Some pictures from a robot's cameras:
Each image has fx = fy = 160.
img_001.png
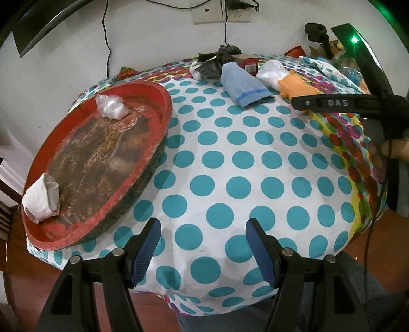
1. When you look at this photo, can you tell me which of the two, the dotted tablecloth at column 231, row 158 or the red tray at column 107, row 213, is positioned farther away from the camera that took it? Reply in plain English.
It's the dotted tablecloth.
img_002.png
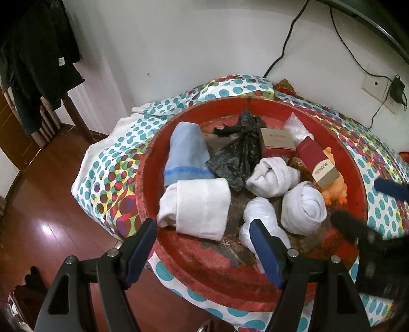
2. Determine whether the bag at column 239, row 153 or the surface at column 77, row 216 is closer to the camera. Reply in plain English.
The bag at column 239, row 153, I think.
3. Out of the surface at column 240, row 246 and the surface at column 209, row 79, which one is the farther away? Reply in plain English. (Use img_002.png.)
The surface at column 209, row 79 is the farther one.
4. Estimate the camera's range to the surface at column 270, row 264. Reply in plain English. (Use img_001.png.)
Looks like 65 mm.
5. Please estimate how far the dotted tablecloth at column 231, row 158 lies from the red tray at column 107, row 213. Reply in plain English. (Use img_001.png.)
It comes to 134 mm.
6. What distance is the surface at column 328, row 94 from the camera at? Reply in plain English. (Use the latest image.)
I'd say 320 mm.
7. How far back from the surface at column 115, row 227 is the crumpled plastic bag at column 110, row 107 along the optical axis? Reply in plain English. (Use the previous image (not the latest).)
91 mm behind.
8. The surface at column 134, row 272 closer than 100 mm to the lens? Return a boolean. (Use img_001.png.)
True
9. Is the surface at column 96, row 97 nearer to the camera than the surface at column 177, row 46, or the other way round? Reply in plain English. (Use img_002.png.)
The surface at column 177, row 46, I think.
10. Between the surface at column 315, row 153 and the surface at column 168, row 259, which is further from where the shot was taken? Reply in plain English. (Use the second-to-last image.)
The farther one is the surface at column 315, row 153.
